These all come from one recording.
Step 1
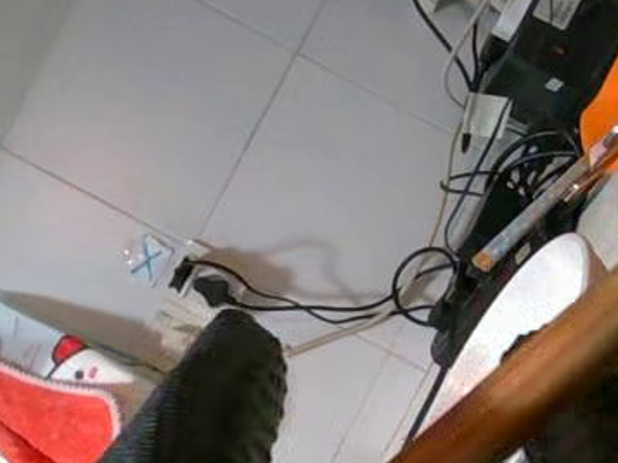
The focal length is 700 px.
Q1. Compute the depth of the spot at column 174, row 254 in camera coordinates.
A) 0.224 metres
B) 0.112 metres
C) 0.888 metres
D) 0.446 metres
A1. C) 0.888 metres

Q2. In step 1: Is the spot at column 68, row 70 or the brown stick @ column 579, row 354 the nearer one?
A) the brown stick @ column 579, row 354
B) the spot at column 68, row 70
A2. A) the brown stick @ column 579, row 354

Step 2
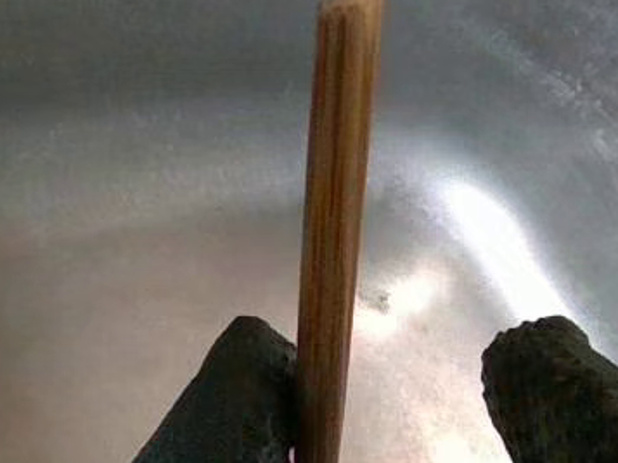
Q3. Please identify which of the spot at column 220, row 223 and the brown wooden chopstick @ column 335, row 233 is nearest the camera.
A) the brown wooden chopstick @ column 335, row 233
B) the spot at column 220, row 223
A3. A) the brown wooden chopstick @ column 335, row 233

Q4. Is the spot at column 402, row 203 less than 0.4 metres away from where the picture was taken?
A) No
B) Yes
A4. B) Yes

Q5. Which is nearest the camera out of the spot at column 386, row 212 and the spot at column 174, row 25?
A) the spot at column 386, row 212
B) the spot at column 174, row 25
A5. B) the spot at column 174, row 25

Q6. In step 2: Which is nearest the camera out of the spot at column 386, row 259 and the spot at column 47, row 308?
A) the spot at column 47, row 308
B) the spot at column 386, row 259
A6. A) the spot at column 47, row 308

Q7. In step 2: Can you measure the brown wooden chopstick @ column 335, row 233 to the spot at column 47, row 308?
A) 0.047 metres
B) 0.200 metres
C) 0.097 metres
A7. B) 0.200 metres

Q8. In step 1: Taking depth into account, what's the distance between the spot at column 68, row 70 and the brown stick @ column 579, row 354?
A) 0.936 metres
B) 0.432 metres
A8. A) 0.936 metres

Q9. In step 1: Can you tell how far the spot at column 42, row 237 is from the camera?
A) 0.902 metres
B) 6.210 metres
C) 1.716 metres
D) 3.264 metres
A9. A) 0.902 metres

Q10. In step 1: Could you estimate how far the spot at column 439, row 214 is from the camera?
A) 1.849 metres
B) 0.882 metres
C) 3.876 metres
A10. B) 0.882 metres

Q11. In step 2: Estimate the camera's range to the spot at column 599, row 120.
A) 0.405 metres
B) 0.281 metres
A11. B) 0.281 metres

